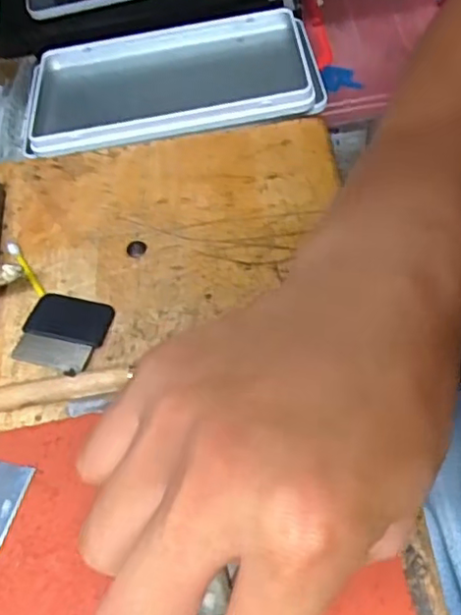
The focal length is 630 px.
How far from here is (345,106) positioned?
41.3 cm

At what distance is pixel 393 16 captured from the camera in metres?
0.46

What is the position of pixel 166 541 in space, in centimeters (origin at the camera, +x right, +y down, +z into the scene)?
(-1.5, 5.6, 15.5)

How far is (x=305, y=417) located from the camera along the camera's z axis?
0.16 metres

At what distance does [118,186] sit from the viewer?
0.36 meters

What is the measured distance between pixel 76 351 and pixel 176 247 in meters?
0.07

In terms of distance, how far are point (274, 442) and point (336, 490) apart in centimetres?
1.8

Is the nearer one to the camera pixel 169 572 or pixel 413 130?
pixel 169 572

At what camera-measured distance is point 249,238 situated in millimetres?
331

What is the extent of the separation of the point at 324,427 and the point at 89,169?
0.865 feet

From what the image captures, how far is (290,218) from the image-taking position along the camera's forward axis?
333 mm

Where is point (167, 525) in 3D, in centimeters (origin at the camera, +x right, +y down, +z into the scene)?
(-1.5, 5.2, 15.6)

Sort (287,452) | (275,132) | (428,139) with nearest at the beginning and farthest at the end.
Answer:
1. (287,452)
2. (428,139)
3. (275,132)

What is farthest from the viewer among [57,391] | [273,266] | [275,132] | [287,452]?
[275,132]

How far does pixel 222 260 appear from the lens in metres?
0.33

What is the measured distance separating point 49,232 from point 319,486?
0.25m

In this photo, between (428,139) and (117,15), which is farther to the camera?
(117,15)

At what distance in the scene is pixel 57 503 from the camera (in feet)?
0.88

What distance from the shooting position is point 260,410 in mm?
161

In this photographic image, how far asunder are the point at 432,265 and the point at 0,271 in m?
0.20

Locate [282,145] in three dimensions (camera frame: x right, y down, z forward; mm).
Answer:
(30, -95, 361)

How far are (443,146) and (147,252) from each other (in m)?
0.17

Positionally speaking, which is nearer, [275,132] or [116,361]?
[116,361]
